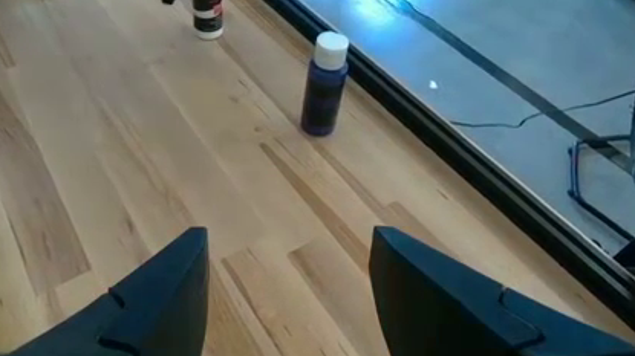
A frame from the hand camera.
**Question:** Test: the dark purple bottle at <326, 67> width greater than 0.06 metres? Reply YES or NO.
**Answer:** NO

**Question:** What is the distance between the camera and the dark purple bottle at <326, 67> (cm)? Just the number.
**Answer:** 42.1

